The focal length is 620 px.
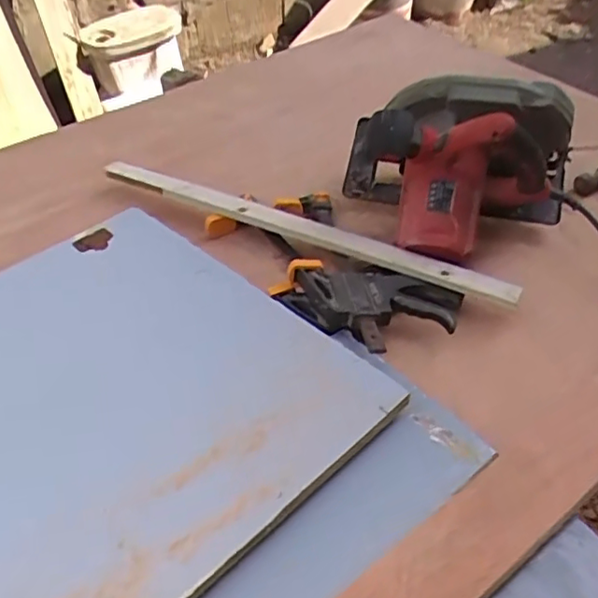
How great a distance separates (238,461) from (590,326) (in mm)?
420

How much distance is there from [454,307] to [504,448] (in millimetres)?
198

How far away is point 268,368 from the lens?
82.7cm

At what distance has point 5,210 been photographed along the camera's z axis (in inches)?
34.63

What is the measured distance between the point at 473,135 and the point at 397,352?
0.848 ft

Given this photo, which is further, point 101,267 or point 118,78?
point 118,78

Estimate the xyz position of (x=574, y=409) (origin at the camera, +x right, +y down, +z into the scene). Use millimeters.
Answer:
(259, 104, 584)

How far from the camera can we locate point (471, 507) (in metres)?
0.509

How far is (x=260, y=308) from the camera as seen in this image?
2.552 feet

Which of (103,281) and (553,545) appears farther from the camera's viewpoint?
(103,281)

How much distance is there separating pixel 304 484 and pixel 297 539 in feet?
0.159

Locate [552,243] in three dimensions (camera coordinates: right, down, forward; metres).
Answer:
(0.326, -0.071, 0.795)

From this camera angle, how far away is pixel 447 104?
2.429 ft

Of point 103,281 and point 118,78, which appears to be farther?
point 118,78

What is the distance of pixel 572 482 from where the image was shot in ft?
1.694

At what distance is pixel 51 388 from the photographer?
0.797 m

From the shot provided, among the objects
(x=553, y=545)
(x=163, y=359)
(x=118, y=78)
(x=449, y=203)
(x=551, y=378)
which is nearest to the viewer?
(x=553, y=545)

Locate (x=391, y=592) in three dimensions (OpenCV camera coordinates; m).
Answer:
(0.069, 0.219, 0.461)

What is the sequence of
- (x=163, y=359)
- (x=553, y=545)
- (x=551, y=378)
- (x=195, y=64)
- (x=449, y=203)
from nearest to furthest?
1. (x=553, y=545)
2. (x=551, y=378)
3. (x=449, y=203)
4. (x=163, y=359)
5. (x=195, y=64)

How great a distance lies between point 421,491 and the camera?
564 mm

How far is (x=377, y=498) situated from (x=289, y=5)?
186.3cm

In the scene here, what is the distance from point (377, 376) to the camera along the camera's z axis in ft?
2.002

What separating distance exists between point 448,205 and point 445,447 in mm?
299
